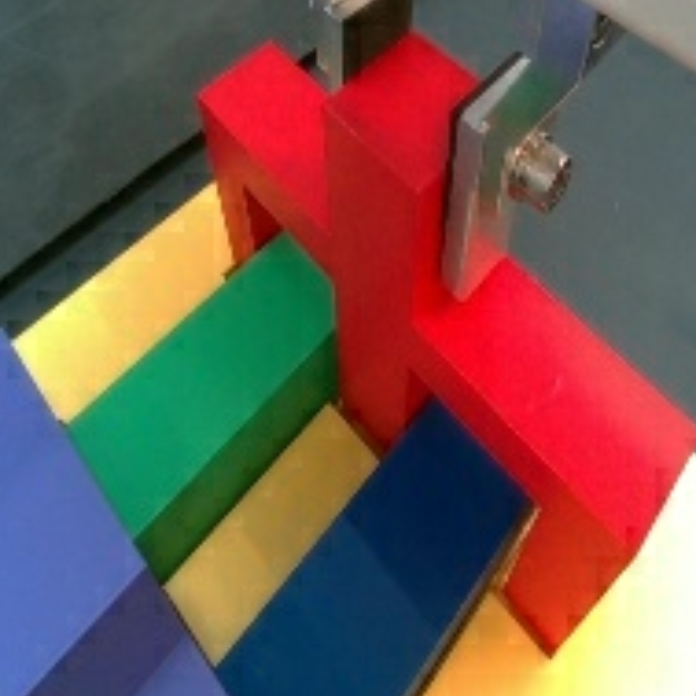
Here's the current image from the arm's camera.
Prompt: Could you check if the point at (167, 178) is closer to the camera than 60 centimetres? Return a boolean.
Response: true

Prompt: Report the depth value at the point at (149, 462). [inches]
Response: 6.7

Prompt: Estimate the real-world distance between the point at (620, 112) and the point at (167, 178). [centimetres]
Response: 28.6

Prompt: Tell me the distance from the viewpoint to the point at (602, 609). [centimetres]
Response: 17.5

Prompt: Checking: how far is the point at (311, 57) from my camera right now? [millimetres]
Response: 386

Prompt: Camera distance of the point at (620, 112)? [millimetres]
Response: 362

